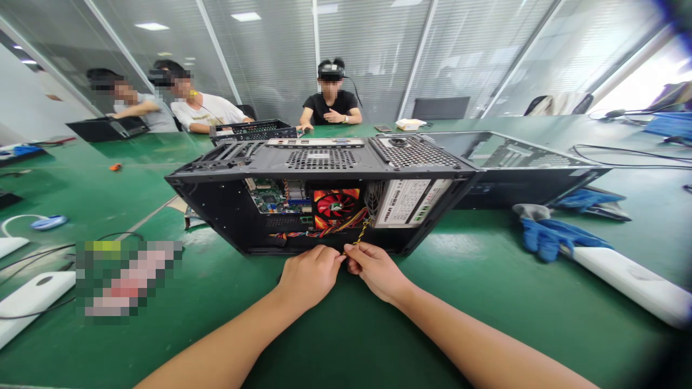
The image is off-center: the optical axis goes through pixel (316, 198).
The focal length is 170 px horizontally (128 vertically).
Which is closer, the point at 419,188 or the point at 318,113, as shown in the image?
the point at 419,188

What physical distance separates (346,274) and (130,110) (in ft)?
7.369

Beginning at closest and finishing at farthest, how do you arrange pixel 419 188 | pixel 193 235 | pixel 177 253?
pixel 419 188
pixel 177 253
pixel 193 235

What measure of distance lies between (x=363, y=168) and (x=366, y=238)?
29.7cm

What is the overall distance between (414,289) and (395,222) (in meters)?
0.126

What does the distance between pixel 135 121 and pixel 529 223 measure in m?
2.487

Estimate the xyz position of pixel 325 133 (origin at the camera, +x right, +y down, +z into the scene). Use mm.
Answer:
(66, -640, 1267)

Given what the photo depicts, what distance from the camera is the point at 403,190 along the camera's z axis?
207mm

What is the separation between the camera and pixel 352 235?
40.9 centimetres

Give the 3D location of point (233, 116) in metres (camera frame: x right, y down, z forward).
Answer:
(-0.709, -0.925, 1.442)

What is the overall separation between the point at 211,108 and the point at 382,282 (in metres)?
1.828

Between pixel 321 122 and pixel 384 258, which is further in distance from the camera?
pixel 321 122

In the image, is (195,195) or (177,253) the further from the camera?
(177,253)

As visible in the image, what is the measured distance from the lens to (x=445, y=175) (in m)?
0.181

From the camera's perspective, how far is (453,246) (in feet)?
1.236

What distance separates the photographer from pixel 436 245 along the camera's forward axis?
1.241 feet

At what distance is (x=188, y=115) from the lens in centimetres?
139.3

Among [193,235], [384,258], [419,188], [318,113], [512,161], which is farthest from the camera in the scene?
[318,113]

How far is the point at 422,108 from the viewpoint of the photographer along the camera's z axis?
1.527 m

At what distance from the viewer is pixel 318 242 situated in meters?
0.397

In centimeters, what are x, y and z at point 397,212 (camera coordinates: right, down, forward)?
(11.5, 2.7, 24.4)

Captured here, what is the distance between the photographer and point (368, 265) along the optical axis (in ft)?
0.878

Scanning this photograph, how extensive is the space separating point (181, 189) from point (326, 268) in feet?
0.792
